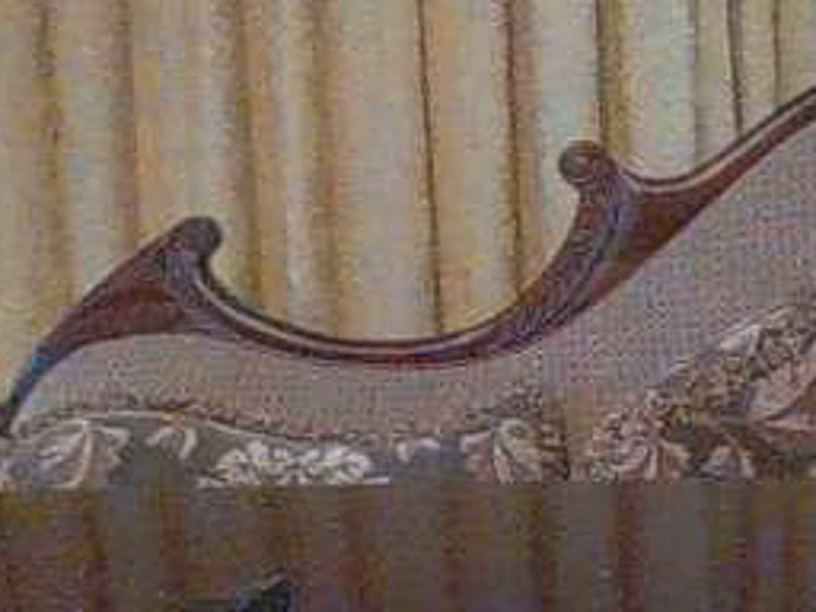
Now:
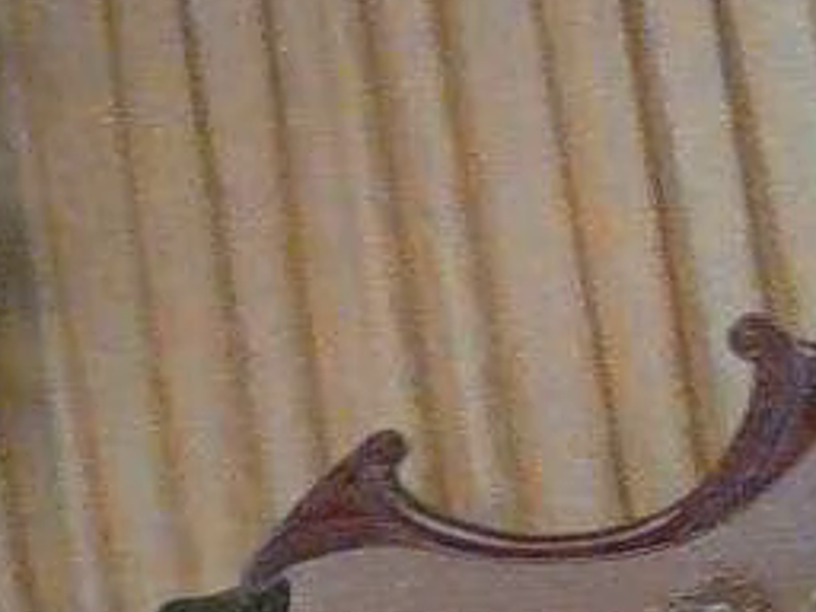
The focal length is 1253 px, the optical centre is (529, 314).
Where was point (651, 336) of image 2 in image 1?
[483, 157]
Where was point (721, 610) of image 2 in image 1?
[517, 425]
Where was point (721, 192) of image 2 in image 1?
[571, 20]
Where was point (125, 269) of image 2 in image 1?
out of view
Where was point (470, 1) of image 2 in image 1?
out of view
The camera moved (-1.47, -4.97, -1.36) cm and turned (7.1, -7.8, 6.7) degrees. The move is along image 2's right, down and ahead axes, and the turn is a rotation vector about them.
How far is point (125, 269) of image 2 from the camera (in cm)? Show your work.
In image 1: out of view, so can't triangulate
Estimated depth ≈ 250.3 cm
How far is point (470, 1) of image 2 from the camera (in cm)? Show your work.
In image 1: out of view, so can't triangulate
Estimated depth ≈ 232.3 cm
